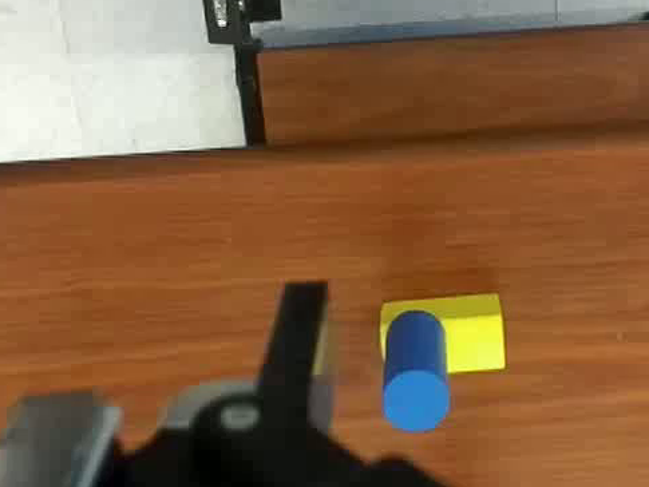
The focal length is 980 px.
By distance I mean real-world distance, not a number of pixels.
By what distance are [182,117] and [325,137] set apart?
22.6 cm

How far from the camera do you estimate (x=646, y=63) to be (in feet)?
3.548

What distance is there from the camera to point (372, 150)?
0.487 meters

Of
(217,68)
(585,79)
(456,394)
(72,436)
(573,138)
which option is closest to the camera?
(72,436)

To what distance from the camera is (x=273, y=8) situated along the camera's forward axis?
55.0cm

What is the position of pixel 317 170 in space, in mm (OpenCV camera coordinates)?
(-3, -36, 485)

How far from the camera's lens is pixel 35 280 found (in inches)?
20.66

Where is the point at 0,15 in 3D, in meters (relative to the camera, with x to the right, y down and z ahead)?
(-0.400, -0.286, 1.269)

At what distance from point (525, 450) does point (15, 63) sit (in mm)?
974

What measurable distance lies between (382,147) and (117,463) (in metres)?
0.382

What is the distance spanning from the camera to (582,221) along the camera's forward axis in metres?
0.476

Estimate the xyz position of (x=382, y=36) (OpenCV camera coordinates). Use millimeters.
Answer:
(70, -249, 1170)

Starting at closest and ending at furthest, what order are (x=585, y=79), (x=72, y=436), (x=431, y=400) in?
(x=72, y=436) → (x=431, y=400) → (x=585, y=79)

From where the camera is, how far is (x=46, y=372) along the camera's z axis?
21.39 inches

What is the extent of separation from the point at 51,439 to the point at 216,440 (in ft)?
0.056

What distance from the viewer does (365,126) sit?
1.149 m

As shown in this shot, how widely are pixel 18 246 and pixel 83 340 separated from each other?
0.059 m

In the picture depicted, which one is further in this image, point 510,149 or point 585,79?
point 585,79

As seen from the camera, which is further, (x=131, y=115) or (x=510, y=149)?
(x=131, y=115)

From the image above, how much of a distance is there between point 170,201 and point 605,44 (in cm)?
73.0

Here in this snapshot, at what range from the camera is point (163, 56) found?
126.0 centimetres

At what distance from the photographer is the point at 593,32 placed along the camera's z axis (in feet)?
3.548

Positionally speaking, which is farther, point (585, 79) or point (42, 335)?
point (585, 79)
